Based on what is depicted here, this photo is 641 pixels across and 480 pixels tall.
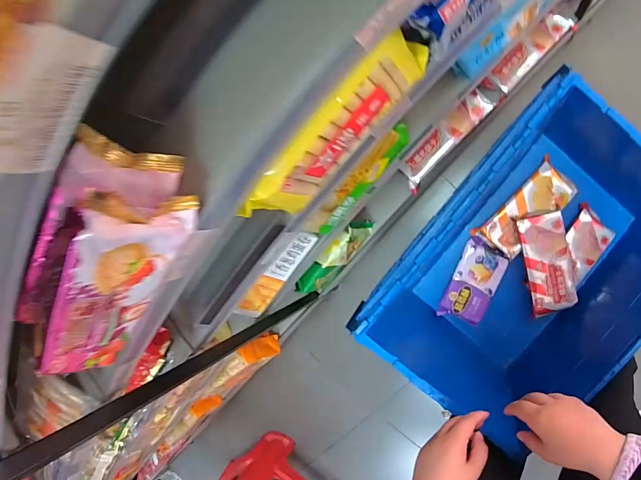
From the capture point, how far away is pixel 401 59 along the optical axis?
0.331 meters

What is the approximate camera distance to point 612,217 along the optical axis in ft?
2.519

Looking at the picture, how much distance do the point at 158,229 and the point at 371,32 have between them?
0.191m

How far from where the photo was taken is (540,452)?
0.314 meters

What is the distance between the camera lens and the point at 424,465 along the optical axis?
349 mm

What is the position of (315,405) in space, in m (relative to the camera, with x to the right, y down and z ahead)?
(-0.032, 0.469, 1.072)

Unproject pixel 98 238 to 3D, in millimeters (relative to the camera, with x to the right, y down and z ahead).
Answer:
(-137, 2, 217)

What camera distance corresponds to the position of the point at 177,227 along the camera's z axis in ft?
0.887

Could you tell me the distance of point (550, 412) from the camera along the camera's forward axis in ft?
1.036

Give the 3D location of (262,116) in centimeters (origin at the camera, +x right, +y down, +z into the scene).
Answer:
(-4.0, -7.9, 25.0)

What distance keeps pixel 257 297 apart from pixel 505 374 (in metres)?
0.651

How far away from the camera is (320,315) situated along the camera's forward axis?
1041 millimetres

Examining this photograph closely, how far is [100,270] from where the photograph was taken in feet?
0.766

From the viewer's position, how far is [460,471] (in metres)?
0.336
